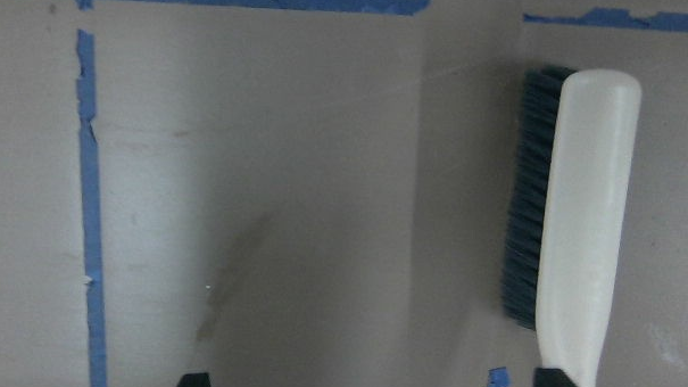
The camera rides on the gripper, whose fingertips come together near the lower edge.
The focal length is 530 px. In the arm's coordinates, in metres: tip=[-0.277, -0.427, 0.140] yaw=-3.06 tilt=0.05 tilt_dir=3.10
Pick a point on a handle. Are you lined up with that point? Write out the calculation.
Handle: pixel (601, 99)
Where the gripper would land: (337, 264)
Gap right in the picture ≈ 0.125 m
Gap up in the picture ≈ 0.089 m
Picture right, in the arm's axes = (cos(yaw), sin(yaw)) = (cos(-3.06), sin(-3.06)) = (-0.997, -0.082)
Picture up, in the arm's axes = (-sin(yaw), cos(yaw)) = (0.082, -0.997)
Move = gap right × picture right + gap up × picture up = 0.125 × (-0.997, -0.082) + 0.089 × (0.082, -0.997) = (-0.117, -0.099) m
Target = tip + move = (-0.277, -0.427) + (-0.117, -0.099) = (-0.394, -0.526) m
Length of the move = √((-0.117)² + (-0.099)²) = 0.153 m
Lined up (within 0.02 m)? 0.153 ≥ 0.02, so no
